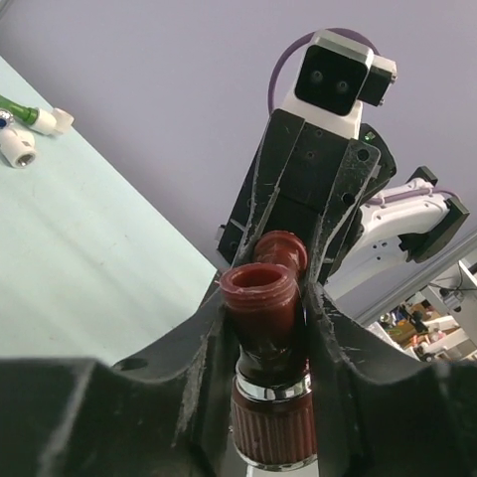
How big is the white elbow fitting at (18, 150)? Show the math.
True size ≈ 5.6 cm
Endpoints: (13, 128), (23, 167)
Apparent size = √((23 - 13)² + (167 - 128)²) = 40 px
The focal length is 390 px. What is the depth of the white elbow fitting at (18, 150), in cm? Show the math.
Depth = focal length · true size / apparent size = 390 · 5.6 / 40 = 54.6 cm
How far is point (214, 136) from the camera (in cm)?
83.1
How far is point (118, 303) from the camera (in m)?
0.534
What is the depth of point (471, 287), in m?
1.038
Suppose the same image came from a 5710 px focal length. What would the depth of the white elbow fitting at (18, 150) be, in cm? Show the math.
Depth = focal length · true size / apparent size = 5710 · 5.6 / 40 = 799.4 cm
